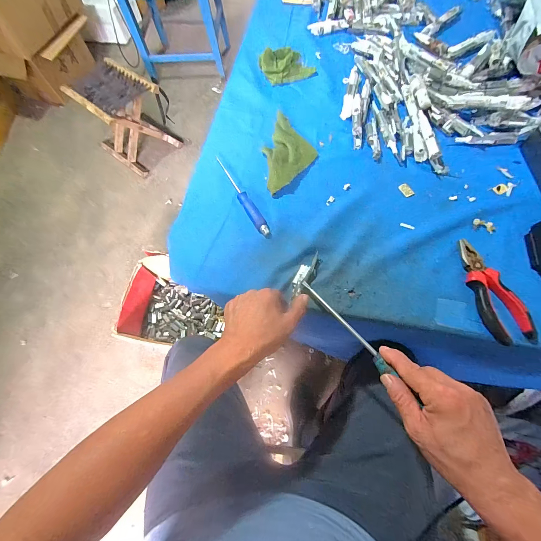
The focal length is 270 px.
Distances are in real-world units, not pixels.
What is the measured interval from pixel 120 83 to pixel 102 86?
0.07m

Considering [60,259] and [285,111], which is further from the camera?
[60,259]

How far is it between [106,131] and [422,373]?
1.74 metres

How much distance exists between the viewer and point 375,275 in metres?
0.42

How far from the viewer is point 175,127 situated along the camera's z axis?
4.890 ft

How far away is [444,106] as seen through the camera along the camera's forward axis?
1.725 feet

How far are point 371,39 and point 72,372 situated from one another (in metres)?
1.35

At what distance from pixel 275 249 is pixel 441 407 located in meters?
0.29

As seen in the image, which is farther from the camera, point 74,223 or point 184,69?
point 184,69

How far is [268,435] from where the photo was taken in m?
0.89

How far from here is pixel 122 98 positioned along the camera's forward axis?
1.19 metres

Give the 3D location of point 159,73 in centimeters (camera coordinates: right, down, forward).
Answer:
(-64.7, -115.1, 159.6)

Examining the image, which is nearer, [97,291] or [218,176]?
[218,176]

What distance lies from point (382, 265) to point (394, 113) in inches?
12.54

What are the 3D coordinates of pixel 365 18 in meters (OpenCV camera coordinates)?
(0.228, -0.603, 0.653)

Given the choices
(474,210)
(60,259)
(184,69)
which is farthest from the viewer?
(184,69)

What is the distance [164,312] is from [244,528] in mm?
810

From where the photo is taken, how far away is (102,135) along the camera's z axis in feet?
4.64

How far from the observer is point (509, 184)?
1.538 feet

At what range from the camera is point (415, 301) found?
404 millimetres

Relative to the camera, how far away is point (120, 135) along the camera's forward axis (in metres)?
1.35

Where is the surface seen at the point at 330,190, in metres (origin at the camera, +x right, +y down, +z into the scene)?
(0.106, -0.141, 0.483)

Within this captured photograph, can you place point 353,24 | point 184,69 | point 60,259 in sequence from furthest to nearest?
point 184,69, point 60,259, point 353,24
